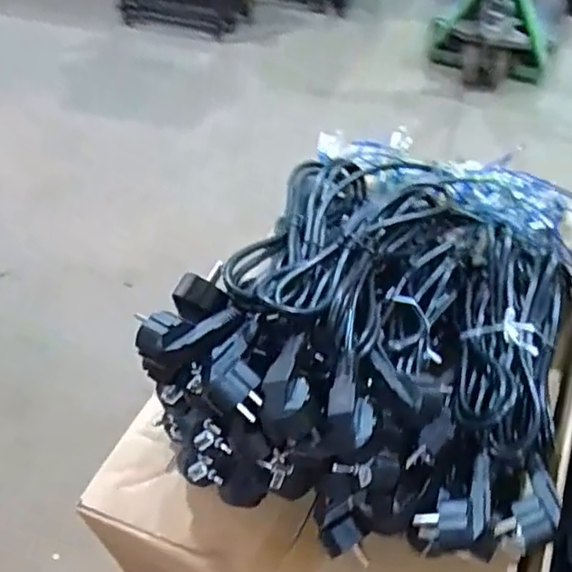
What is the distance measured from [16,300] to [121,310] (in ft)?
1.133

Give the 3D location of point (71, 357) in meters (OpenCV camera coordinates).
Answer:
(-0.625, 0.220, 1.946)

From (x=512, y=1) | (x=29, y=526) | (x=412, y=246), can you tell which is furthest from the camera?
(x=512, y=1)

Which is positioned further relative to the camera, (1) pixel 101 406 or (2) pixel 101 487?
(1) pixel 101 406

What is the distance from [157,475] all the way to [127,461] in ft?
0.093

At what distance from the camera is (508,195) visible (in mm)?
672

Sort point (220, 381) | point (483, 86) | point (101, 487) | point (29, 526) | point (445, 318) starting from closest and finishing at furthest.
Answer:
point (220, 381) < point (101, 487) < point (445, 318) < point (29, 526) < point (483, 86)

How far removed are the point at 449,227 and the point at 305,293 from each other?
0.249 m

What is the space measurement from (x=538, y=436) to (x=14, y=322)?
1896 millimetres

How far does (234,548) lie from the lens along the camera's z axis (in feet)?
1.555

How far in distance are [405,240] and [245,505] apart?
26.9 centimetres

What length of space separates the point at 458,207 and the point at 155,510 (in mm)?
399

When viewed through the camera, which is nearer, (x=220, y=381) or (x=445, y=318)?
(x=220, y=381)

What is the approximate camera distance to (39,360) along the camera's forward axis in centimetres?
194.5

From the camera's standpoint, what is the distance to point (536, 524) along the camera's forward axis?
39.4 centimetres

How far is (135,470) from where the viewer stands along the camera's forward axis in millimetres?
516

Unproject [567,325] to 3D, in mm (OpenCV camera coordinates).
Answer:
(274, 38, 577)

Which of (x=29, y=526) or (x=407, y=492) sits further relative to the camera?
(x=29, y=526)

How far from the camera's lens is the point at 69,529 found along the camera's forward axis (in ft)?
5.156

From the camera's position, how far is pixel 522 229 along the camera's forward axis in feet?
2.106

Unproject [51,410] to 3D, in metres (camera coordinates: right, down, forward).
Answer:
(-0.642, 0.354, 1.813)

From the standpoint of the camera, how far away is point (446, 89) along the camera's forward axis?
100.79 inches

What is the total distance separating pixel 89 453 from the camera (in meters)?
1.726
